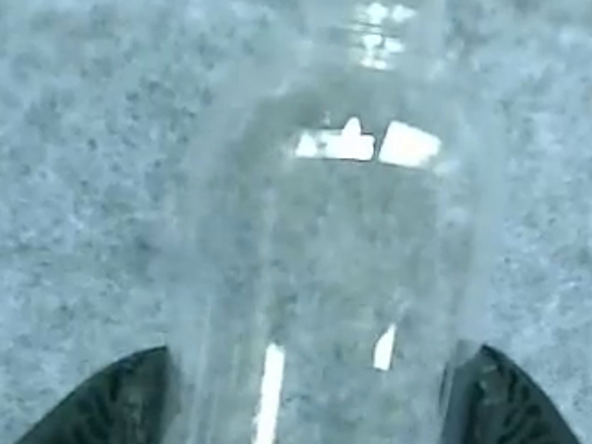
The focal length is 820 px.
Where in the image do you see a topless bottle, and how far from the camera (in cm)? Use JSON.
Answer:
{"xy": [332, 253], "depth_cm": 11.4}

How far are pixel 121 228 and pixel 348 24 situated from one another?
1.75 inches

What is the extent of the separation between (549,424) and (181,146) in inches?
2.44

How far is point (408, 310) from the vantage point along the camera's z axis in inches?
4.60

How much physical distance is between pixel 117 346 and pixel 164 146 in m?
0.032

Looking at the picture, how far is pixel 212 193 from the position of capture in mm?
121

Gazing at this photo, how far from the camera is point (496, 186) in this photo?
123 millimetres

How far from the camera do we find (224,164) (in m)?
0.120

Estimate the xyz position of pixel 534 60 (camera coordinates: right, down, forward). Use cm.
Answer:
(3.5, -2.3, 11.9)

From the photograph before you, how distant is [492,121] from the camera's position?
121mm

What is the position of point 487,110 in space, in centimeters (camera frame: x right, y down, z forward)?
(2.8, -1.6, 12.0)

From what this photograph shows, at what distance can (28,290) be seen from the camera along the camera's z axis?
0.402ft

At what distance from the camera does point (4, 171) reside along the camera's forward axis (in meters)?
0.118

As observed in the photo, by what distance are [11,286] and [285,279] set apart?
41mm

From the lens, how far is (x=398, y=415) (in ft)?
0.397
